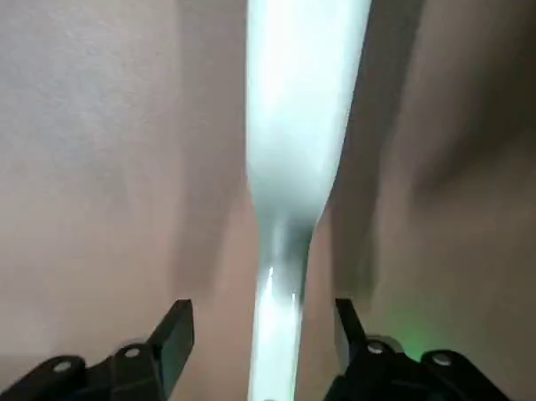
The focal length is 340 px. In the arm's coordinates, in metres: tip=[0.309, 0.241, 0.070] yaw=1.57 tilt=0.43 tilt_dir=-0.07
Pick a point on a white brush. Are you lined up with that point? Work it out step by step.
White brush: pixel (306, 19)
Spot straight below the gripper: (265, 310)
Gap right in the image ≈ 0.017 m
Gap up in the image ≈ 0.116 m
Image right, in the arm's axes = (cos(yaw), sin(yaw)) = (cos(1.57), sin(1.57)) = (0.001, 1.000)
Image up, in the arm's axes = (-sin(yaw), cos(yaw)) = (-1.000, 0.001)
Move = gap right × image right + gap up × image up = 0.017 × (0.001, 1.000) + 0.116 × (-1.000, 0.001) = (-0.116, 0.017) m
Goal = tip + move = (0.309, 0.241) + (-0.116, 0.017) = (0.193, 0.258) m
Distance to move = √((-0.116)² + 0.017²) = 0.117 m
Lined up (within 0.02 m)? 0.117 ≥ 0.02, so no
